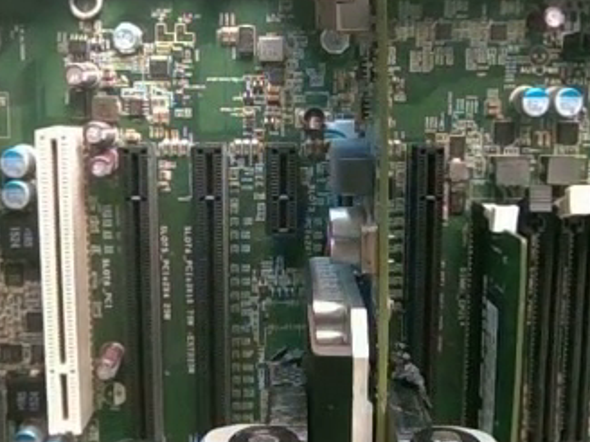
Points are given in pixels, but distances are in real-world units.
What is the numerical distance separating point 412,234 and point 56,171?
10.1 centimetres

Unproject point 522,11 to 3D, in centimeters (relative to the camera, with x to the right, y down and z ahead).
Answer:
(6.5, -6.0, 19.7)

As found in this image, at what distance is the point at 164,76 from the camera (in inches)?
7.83

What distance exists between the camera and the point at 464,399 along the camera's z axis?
0.713 feet

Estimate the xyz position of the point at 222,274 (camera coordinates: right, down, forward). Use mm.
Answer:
(-21, 15, 209)

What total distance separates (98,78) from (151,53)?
1.7 centimetres

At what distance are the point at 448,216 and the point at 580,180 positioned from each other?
39mm

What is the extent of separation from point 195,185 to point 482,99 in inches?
3.40

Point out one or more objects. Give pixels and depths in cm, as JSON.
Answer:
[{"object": "gpu", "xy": [339, 388], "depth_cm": 13.4}, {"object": "motherboard", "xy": [254, 69], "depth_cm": 19.9}]

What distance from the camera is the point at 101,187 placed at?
0.203 m

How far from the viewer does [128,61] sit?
19.8 centimetres

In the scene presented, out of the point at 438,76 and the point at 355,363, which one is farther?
the point at 438,76

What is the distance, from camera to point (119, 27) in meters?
0.196

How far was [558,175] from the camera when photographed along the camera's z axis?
0.204m

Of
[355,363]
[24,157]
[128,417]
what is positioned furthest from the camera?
[128,417]

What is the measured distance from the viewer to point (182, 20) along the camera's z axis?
19.6cm

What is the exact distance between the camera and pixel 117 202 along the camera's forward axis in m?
0.204

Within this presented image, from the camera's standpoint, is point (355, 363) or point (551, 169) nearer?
point (355, 363)
